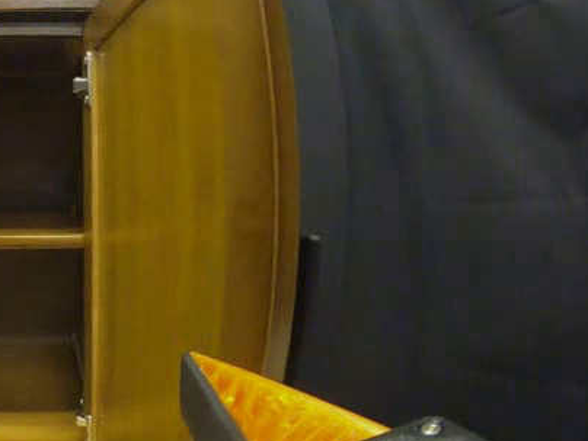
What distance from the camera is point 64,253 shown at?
0.76 m

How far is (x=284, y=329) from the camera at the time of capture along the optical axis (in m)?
0.18

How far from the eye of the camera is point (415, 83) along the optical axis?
98.8cm

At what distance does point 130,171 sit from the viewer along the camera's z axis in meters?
0.30

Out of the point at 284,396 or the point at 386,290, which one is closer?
the point at 284,396

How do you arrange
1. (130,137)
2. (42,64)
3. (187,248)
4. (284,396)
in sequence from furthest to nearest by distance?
1. (42,64)
2. (130,137)
3. (187,248)
4. (284,396)

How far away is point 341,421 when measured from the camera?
0.11 m

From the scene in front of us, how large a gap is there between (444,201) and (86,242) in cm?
74.8

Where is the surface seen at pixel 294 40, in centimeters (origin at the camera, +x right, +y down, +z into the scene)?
(3.1, -47.8, 107.2)

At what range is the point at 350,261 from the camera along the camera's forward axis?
116.2 cm

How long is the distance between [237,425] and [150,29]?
24.6 centimetres

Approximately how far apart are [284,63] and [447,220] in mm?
844

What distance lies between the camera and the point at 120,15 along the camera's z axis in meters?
0.29

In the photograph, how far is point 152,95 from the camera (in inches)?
10.29

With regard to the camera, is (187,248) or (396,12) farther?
(396,12)

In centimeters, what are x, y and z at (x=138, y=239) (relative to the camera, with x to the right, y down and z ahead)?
(-10.2, 1.5, 29.8)

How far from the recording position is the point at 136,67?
281 millimetres

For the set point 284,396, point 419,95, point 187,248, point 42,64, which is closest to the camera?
point 284,396

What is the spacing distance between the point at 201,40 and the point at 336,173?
92.9cm

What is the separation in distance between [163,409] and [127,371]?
83 mm

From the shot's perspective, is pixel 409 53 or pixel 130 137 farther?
pixel 409 53

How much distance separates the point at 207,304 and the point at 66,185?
62.9 centimetres

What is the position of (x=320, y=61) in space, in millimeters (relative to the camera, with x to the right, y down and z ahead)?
(90, -419, 1098)
